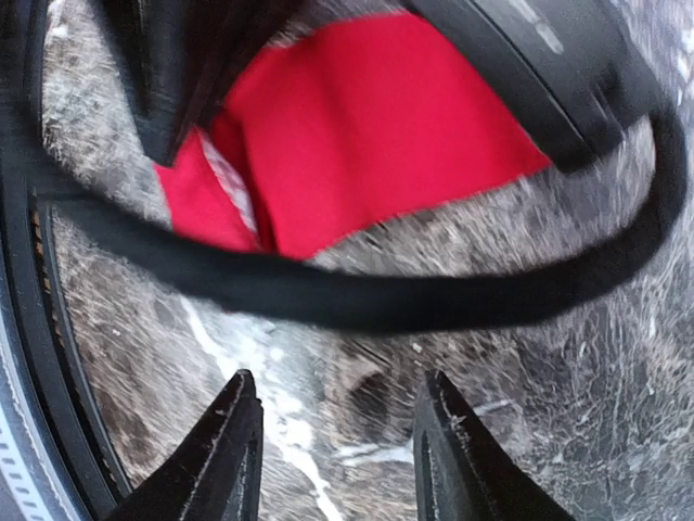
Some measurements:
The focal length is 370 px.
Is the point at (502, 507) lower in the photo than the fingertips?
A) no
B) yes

B) yes

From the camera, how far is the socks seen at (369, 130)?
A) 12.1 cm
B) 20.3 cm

A) 12.1 cm

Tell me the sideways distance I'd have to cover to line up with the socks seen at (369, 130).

0.9 cm right

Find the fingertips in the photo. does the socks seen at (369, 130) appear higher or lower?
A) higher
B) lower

A) higher

